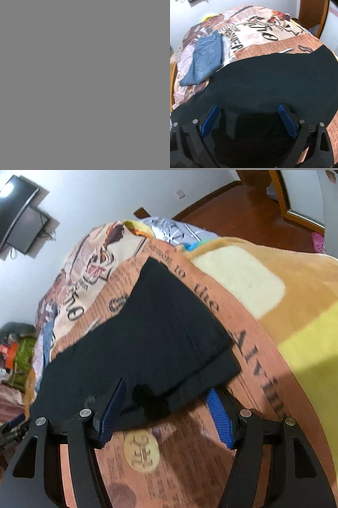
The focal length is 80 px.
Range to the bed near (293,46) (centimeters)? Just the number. 26.4
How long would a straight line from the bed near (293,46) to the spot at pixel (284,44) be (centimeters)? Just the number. 4.1
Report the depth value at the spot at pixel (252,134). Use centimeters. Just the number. 10.1
